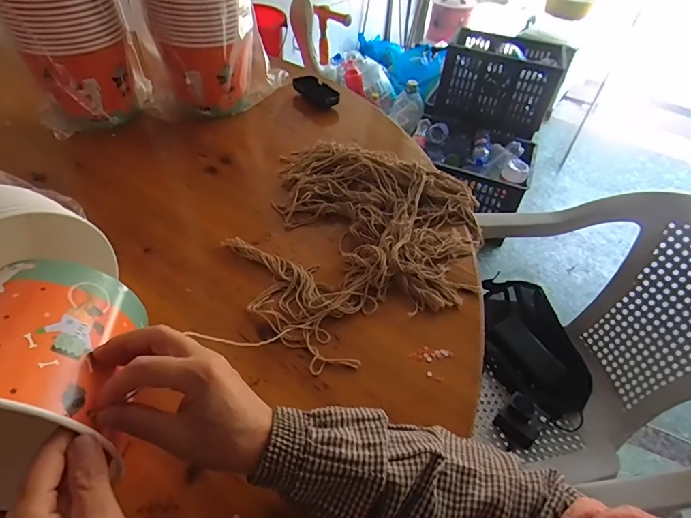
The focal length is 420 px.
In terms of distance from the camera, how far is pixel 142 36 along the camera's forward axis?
682 millimetres

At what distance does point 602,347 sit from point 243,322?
0.76 metres

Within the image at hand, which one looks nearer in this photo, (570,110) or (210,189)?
(210,189)

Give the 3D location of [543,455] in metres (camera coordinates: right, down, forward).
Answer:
(0.350, 0.348, 0.749)

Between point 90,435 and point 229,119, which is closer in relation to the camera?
point 90,435

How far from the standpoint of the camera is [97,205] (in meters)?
0.59

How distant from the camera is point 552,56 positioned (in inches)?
60.72

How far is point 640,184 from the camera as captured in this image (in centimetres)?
209.8

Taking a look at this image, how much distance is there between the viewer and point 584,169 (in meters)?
2.15

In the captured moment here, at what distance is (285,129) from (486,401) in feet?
2.15

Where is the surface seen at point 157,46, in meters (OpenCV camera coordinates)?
(-0.302, -0.341, 0.680)

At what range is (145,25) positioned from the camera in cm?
66.8

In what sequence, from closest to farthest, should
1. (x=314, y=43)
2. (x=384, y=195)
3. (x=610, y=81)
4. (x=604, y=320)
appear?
(x=384, y=195) → (x=604, y=320) → (x=314, y=43) → (x=610, y=81)

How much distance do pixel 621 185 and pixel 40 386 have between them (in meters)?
2.45

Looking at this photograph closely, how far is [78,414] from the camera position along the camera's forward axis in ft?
0.89

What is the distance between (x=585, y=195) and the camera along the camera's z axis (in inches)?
80.20

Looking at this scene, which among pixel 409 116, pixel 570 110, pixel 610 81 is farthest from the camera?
pixel 570 110

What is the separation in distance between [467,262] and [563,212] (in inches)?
16.13

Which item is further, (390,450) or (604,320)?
(604,320)

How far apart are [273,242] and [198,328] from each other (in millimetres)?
150

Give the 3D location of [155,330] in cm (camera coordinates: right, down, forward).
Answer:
(-13.6, 5.2, 30.3)

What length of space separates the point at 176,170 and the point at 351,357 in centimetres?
42.4

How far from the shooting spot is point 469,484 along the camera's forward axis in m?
0.31
